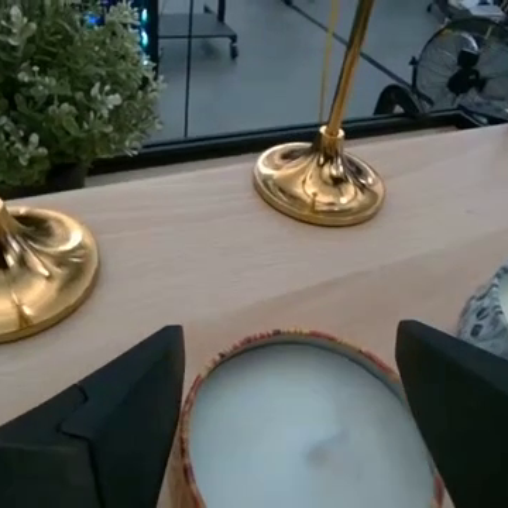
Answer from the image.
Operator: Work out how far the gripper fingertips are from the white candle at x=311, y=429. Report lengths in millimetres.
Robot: About 22 millimetres
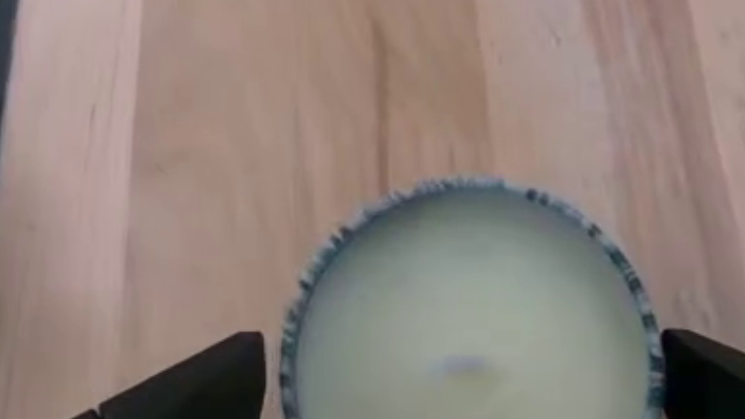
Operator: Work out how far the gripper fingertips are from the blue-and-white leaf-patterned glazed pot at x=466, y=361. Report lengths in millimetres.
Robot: About 4 millimetres
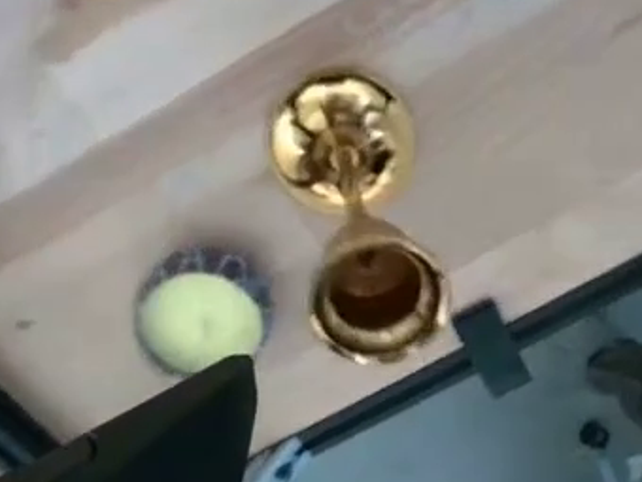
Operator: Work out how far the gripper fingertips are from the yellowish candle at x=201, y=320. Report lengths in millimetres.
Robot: About 191 millimetres
